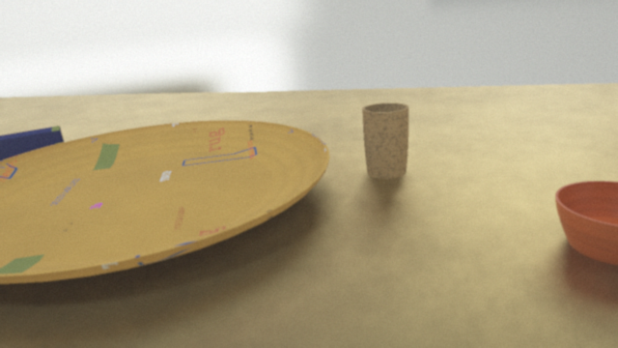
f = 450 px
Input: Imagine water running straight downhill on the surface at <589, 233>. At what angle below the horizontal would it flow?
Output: ~74°
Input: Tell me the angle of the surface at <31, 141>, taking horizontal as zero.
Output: ~90°
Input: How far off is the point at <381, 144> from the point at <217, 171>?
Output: ~128 millimetres
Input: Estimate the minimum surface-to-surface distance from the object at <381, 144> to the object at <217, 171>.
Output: ~25 millimetres
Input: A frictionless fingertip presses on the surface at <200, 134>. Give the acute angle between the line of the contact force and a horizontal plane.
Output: ~67°
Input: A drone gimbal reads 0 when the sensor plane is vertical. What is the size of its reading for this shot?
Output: ~20°
